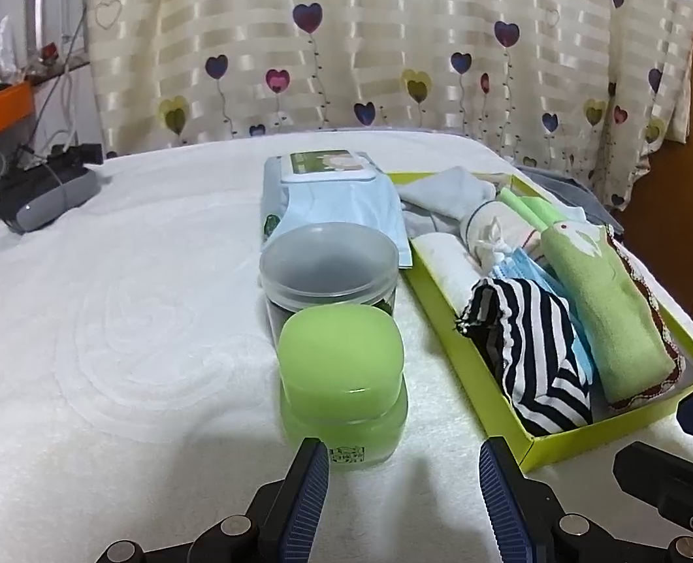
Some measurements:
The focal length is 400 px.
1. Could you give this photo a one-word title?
Tidying
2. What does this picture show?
A two-fingered gripper faces a green-lidded jar, a clear-topped container and a pack of wipes on a white cover, beside a yellow-green box of rolled cloths, with a patterned curtain behind.
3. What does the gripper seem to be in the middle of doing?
Apparently reaching for the green-lidded jar
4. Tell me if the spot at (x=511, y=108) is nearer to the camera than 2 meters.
yes
